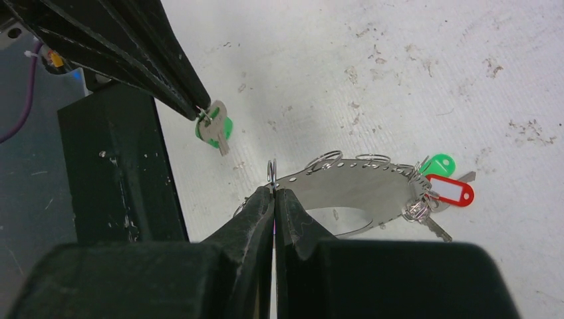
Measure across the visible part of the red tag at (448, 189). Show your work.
Physical size ~ 2.2 cm
Opposite edges: (445, 202), (452, 179)
Apparent size = sqrt((452 - 445)**2 + (202 - 179)**2) = 24 px
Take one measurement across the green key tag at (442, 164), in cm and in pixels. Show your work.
Physical size ~ 2.7 cm
Opposite edges: (425, 163), (455, 166)
Apparent size = sqrt((455 - 425)**2 + (166 - 163)**2) = 30 px
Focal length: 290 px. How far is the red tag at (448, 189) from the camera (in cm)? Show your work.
Depth = focal length * physical size / apparent size = 290 * 2.2 / 24 = 26.6 cm
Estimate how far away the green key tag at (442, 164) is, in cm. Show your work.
Depth = focal length * physical size / apparent size = 290 * 2.7 / 30 = 26.1 cm
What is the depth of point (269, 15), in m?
0.343
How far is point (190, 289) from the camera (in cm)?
3.3
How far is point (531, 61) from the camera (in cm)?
27.2
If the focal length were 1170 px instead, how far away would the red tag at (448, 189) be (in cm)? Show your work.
Depth = focal length * physical size / apparent size = 1170 * 2.2 / 24 = 107.2 cm
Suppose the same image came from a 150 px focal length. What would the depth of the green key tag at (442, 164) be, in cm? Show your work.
Depth = focal length * physical size / apparent size = 150 * 2.7 / 30 = 13.5 cm
